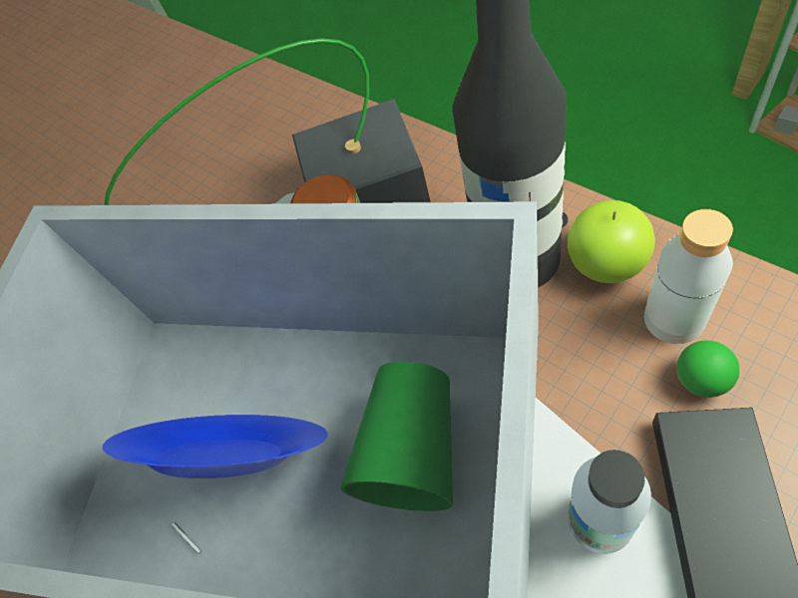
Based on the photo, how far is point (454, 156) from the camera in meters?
0.663

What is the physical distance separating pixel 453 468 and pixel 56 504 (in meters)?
0.316

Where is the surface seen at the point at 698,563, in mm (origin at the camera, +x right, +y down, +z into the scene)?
(195, 172, 414)

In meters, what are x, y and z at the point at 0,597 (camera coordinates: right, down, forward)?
(-0.323, 0.242, 0.516)

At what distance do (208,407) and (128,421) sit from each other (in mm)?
77

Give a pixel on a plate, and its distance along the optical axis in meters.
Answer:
[215,445], 0.498 meters

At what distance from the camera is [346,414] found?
536mm

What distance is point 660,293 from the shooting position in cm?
47.4

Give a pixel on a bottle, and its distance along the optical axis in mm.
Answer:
[689, 278], 440 mm

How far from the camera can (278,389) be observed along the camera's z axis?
1.839ft

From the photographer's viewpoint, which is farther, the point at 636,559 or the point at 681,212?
the point at 681,212

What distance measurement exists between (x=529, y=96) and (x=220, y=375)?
0.362 meters

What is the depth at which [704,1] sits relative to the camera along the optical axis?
6.388ft

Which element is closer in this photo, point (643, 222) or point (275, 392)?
point (643, 222)

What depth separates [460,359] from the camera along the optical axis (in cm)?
54.1

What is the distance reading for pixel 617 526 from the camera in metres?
0.375

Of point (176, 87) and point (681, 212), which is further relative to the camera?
point (681, 212)

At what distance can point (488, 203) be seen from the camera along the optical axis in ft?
1.343

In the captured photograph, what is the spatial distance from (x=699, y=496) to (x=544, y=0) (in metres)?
2.018
